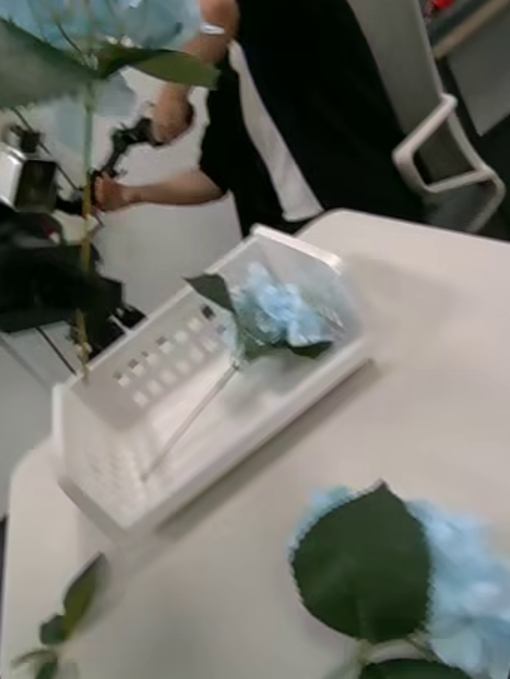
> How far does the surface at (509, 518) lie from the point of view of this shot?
16.2 in
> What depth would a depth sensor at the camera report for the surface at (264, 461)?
24.1 in
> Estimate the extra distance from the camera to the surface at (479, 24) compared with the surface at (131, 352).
33.9 in
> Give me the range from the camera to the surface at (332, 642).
16.2 in
